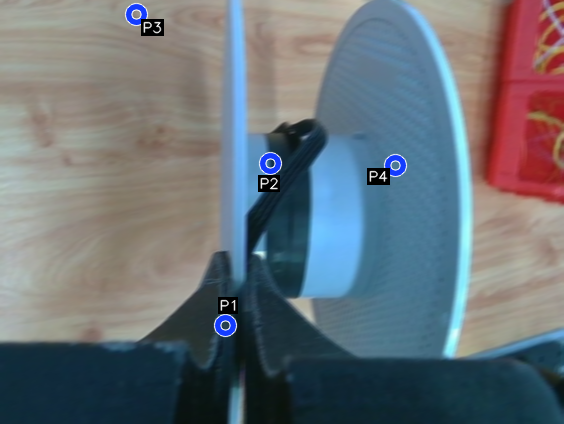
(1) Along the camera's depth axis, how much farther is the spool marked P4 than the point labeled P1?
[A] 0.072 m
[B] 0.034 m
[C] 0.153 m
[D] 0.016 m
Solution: [A] 0.072 m
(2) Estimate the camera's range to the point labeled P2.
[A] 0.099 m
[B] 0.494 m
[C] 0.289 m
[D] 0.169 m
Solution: [D] 0.169 m
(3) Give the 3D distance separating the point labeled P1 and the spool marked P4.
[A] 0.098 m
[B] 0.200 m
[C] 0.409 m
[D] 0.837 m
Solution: [A] 0.098 m
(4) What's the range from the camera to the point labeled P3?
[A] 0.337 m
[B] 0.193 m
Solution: [A] 0.337 m
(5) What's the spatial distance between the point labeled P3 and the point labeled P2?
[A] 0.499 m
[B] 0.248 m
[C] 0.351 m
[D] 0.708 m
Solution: [B] 0.248 m
